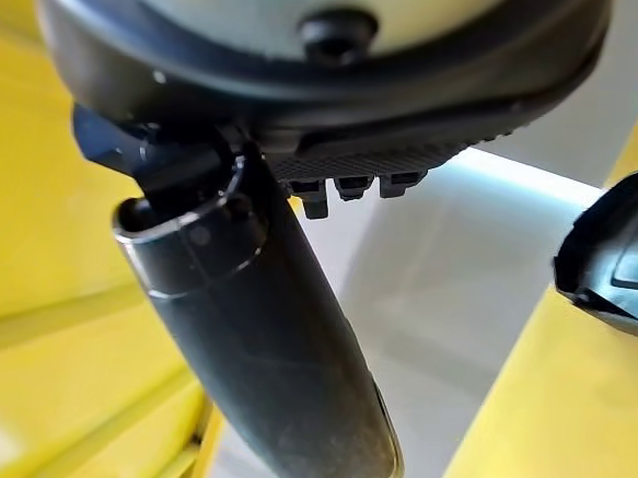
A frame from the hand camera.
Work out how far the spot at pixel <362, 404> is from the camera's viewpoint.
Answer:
It's about 7.7 cm away.
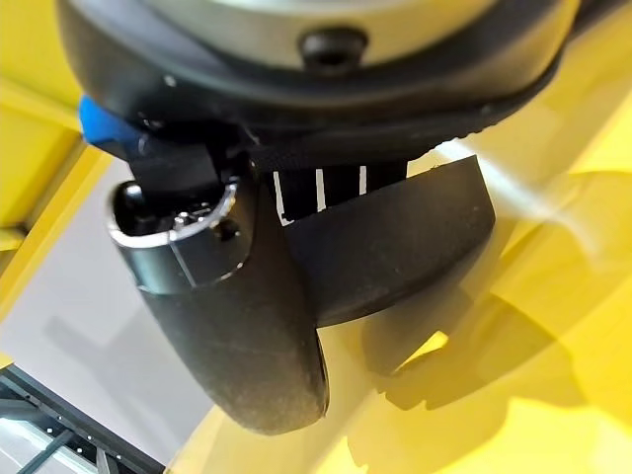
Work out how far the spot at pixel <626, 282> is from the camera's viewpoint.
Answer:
It's about 7.5 cm away.
